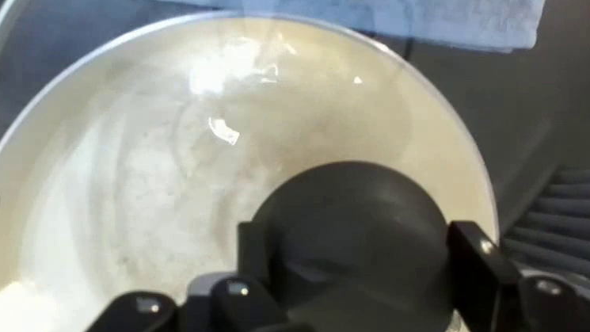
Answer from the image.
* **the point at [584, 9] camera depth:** 369mm
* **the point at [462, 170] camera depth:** 273mm
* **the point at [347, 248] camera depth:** 162mm
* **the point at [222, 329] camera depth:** 111mm
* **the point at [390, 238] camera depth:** 162mm
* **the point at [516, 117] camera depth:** 381mm
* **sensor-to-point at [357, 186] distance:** 172mm
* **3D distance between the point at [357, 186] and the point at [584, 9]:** 269mm
